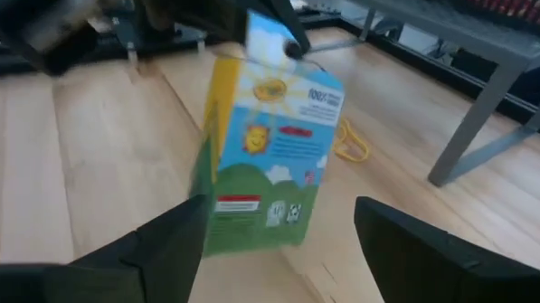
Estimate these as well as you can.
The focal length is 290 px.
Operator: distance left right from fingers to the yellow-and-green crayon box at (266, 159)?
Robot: Left 0.3 inches.
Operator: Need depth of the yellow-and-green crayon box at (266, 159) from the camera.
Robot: About 5.7 inches.
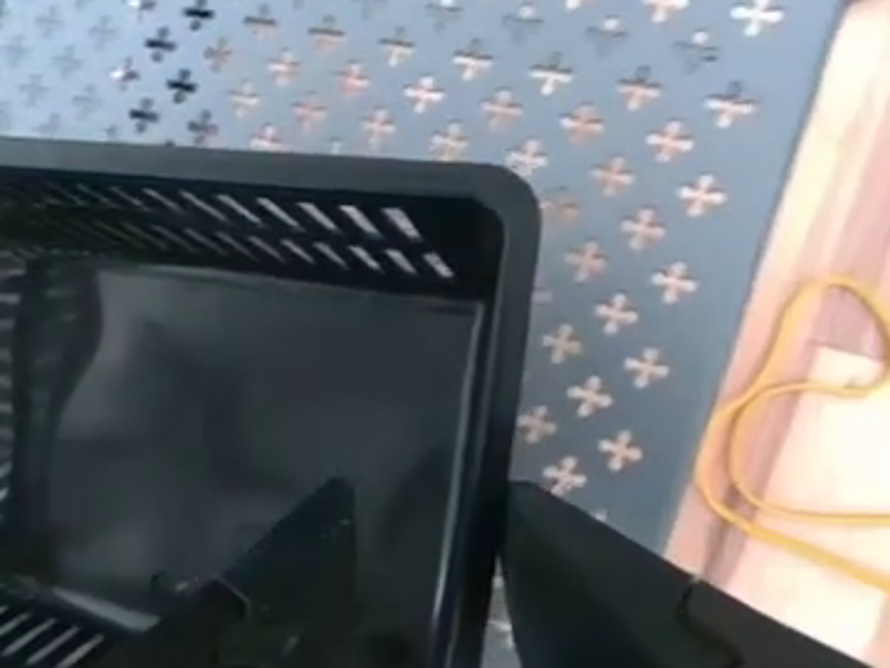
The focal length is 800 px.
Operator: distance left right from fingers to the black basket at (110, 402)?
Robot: Left 2.7 inches.
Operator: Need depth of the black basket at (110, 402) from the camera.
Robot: About 7.3 inches.
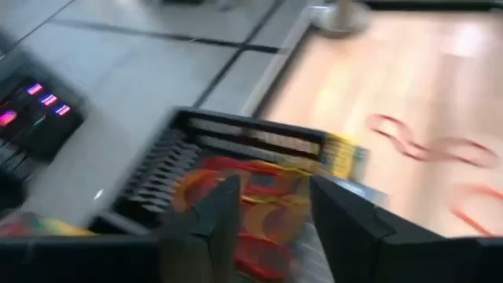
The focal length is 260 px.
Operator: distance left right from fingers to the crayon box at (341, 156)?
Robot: Right 4.3 inches.
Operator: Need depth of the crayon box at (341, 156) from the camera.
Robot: About 13.6 inches.
